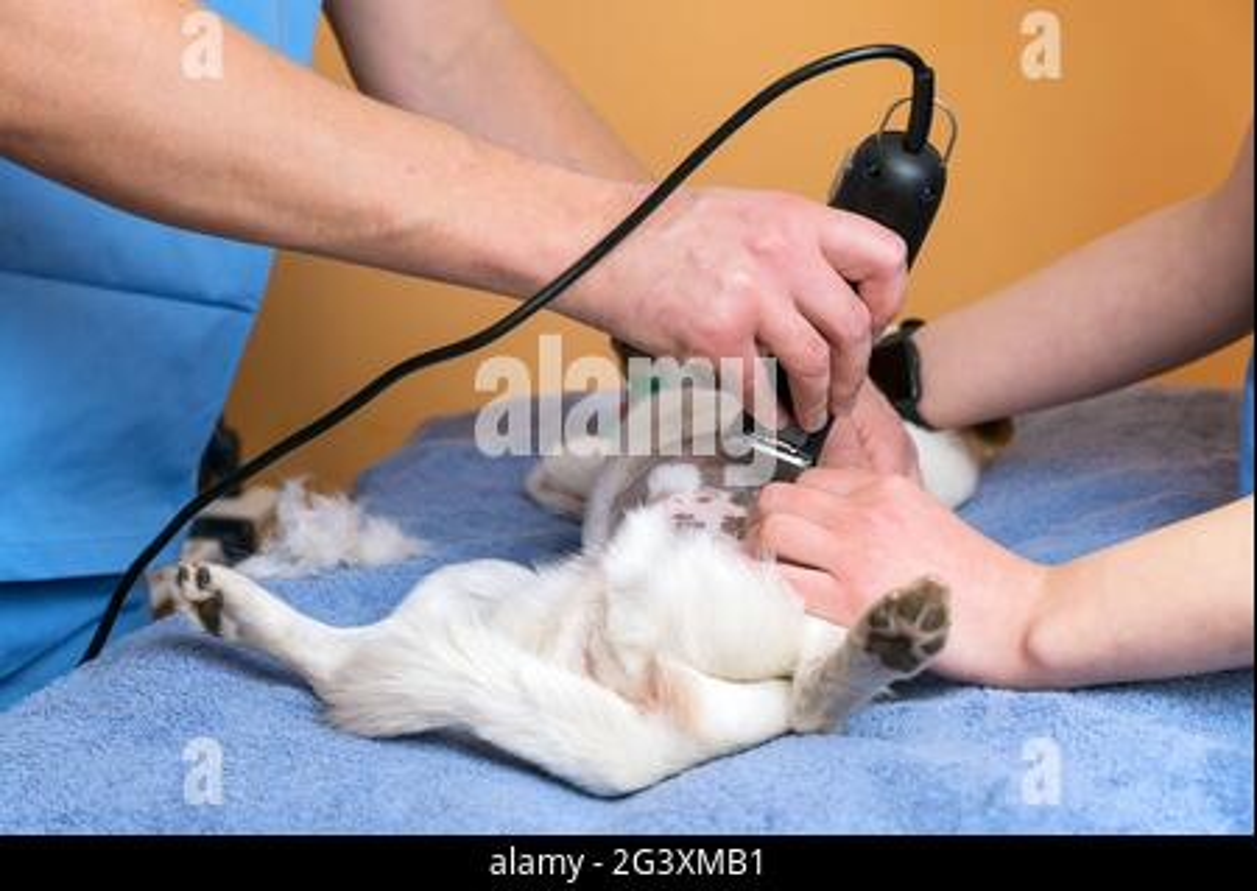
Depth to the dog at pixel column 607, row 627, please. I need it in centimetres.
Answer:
100.5 centimetres
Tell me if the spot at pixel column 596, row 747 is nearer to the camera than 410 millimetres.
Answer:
no
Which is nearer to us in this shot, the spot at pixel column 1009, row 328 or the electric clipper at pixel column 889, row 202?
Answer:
the electric clipper at pixel column 889, row 202
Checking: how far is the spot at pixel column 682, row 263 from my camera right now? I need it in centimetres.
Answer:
96.1 centimetres
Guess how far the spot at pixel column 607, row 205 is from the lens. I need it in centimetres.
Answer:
97.3 centimetres
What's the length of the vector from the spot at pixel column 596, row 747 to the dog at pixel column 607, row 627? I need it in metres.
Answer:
0.109 metres
